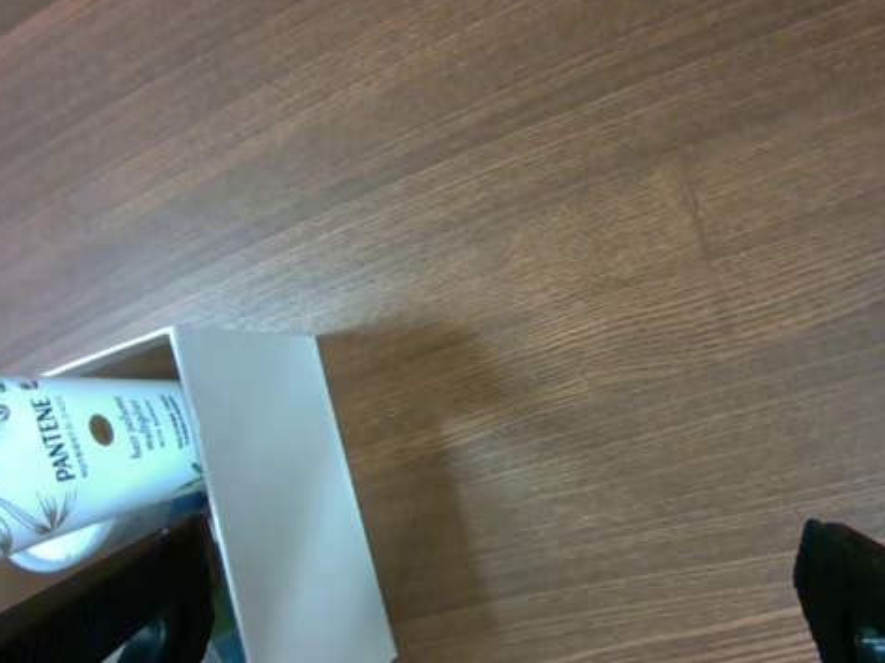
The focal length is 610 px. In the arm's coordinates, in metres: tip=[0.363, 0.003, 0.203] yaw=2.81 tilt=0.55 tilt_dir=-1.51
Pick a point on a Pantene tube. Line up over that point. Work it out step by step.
Pantene tube: at (62, 451)
Going straight down, the gripper lands at: (625, 428)
Gap right in the picture ≈ -0.179 m
Gap up in the picture ≈ 0.000 m
Picture right, in the arm's axes = (cos(yaw), sin(yaw)) = (cos(2.81), sin(2.81)) = (-0.946, 0.326)
Picture up, in the arm's axes = (-sin(yaw), cos(yaw)) = (-0.326, -0.946)
Move = gap right * picture right + gap up * picture up = -0.179 * (-0.946, 0.326) + 0.000 * (-0.326, -0.946) = (0.169, -0.058) m
Goal = tip + move = (0.363, 0.003) + (0.169, -0.058) = (0.532, -0.055) m
Length of the move = sqrt(0.169^2 + (-0.058)^2) = 0.179 m
Lined up already (within 0.02 m)? 0.179 >= 0.02, so no
